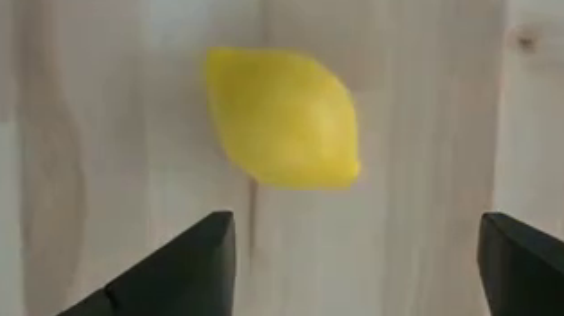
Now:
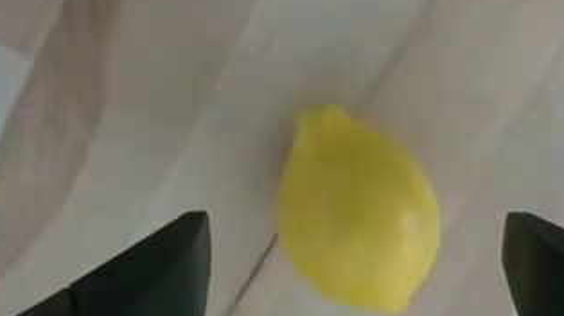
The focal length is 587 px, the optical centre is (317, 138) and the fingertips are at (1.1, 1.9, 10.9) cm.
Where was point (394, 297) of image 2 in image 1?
[343, 164]
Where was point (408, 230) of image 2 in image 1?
[320, 114]
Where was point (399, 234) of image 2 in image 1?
[314, 120]
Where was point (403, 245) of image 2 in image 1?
[321, 125]
